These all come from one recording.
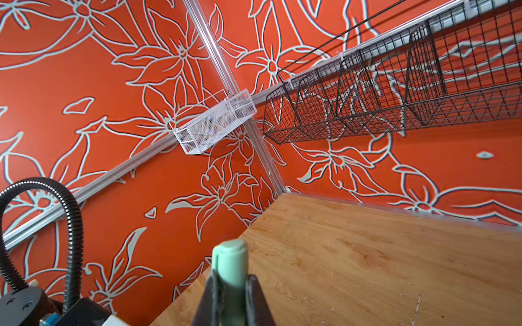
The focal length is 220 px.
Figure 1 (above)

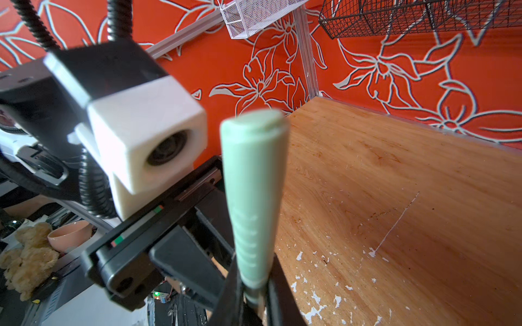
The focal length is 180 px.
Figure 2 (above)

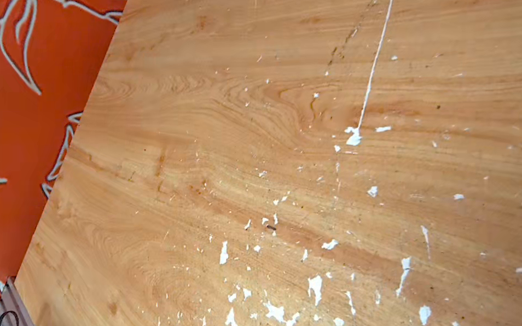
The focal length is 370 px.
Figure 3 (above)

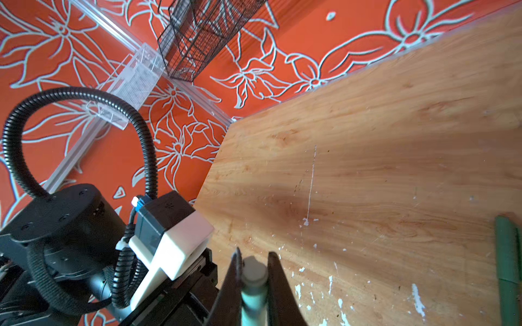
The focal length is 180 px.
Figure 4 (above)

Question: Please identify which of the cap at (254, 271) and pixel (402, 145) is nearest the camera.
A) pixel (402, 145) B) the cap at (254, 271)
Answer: B

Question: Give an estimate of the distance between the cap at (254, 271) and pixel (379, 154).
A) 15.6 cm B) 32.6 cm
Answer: B

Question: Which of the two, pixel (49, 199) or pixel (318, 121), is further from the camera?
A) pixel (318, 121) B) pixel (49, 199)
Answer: A

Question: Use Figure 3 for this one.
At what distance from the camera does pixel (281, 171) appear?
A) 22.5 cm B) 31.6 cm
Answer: B

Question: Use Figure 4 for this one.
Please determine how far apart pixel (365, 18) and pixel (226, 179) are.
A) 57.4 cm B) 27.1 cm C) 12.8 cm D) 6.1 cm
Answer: A

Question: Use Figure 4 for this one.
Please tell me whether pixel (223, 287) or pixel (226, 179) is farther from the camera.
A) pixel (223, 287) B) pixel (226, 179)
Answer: B

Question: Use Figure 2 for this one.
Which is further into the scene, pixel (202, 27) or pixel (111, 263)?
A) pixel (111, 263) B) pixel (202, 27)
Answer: B

